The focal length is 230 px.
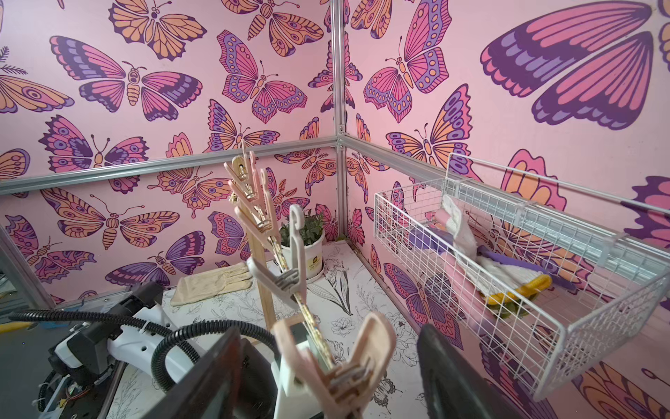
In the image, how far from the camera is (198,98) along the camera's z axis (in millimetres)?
700

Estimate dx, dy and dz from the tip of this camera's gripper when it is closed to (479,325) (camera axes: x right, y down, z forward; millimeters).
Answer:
(151, 63, 142)

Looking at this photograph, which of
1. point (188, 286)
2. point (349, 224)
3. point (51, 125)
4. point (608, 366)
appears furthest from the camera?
point (349, 224)

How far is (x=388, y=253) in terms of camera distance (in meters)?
0.744

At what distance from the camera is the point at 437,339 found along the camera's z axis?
8.3 cm

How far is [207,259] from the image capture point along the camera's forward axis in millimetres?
884

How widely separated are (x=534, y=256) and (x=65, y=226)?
113.3 centimetres

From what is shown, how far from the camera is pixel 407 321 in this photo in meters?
0.649

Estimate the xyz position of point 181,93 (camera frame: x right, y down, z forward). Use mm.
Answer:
(-428, -303, 682)

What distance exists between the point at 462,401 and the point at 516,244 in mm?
399

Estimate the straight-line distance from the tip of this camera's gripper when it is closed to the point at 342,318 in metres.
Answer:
0.625

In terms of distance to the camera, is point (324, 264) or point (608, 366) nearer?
point (608, 366)

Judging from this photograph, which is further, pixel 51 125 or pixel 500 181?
pixel 51 125

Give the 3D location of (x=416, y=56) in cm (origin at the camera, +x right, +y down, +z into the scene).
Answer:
(18.5, -29.2, 49.4)

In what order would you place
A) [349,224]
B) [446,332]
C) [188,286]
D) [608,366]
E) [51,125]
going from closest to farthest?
1. [608,366]
2. [446,332]
3. [51,125]
4. [188,286]
5. [349,224]

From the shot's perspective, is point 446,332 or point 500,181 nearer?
point 500,181

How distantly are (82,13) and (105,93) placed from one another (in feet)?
0.530

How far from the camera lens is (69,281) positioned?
2.448ft

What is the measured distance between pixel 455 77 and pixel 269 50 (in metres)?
0.556

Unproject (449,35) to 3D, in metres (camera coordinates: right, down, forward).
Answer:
(0.213, -0.278, 0.414)

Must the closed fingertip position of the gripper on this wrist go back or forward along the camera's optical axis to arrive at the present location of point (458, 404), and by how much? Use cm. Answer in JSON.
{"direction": "back", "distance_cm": 2.6}

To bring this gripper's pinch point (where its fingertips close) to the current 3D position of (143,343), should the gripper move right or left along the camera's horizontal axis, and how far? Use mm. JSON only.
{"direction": "left", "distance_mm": 235}

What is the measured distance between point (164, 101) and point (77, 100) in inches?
7.67

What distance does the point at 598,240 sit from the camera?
0.818 feet

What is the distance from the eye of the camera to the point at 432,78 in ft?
1.531

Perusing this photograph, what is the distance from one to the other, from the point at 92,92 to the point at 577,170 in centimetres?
100.7

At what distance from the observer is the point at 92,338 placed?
289 millimetres
